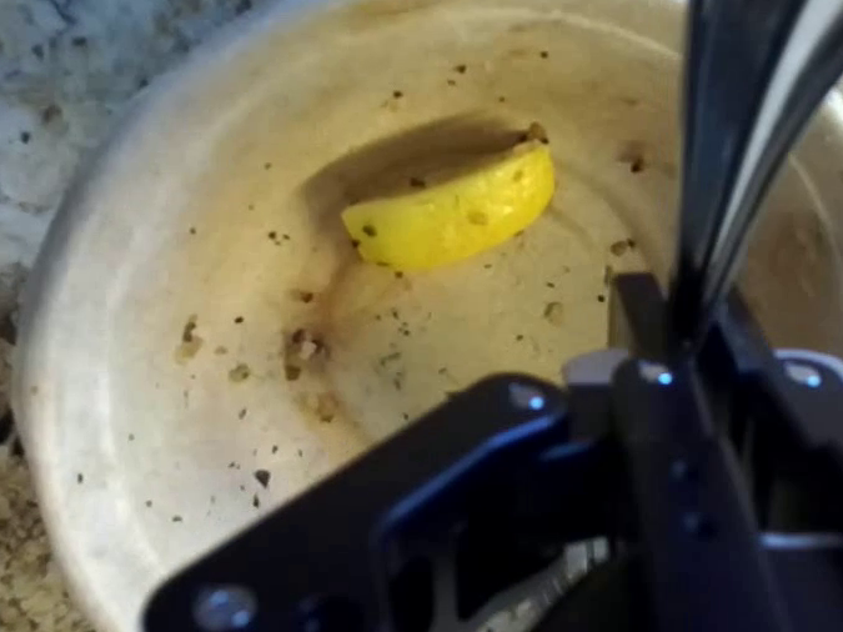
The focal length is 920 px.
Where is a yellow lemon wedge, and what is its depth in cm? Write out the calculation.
Pixel: (458, 207)
Edge pixels: (359, 253), (553, 169)
Size in the image = sqrt((553 - 359)^2 + (253 - 169)^2) = 211 px
Actual size ≈ 5.6 cm
Depth = focal length * actual size / size in the image = 920 * 5.6 / 211 = 24.4 cm
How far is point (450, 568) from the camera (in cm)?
10.9
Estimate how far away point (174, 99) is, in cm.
18.2
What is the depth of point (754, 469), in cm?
13.2
